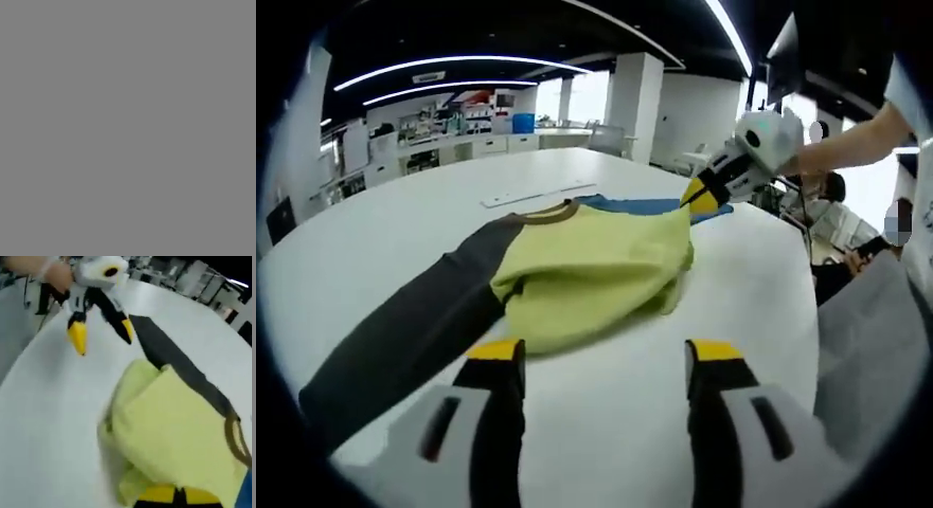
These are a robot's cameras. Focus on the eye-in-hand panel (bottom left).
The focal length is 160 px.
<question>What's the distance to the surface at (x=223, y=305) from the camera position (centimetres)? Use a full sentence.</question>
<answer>The surface at (x=223, y=305) lies at roughly 425.6 centimetres from the camera.</answer>
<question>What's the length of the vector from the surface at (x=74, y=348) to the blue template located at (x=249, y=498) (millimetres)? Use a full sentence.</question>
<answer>The Euclidean distance from the surface at (x=74, y=348) to the blue template located at (x=249, y=498) measures 450 millimetres.</answer>
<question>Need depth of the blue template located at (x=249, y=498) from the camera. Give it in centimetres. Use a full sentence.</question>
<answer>In this image, the depth of the blue template located at (x=249, y=498) is roughly 14.0 centimetres.</answer>
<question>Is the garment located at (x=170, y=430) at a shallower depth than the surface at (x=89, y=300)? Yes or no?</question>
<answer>Yes.</answer>
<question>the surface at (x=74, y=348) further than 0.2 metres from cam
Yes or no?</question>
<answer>Yes.</answer>
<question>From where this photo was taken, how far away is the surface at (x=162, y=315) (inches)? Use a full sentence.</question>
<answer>The z-distance from the camera to the surface at (x=162, y=315) is 24.7 inches.</answer>
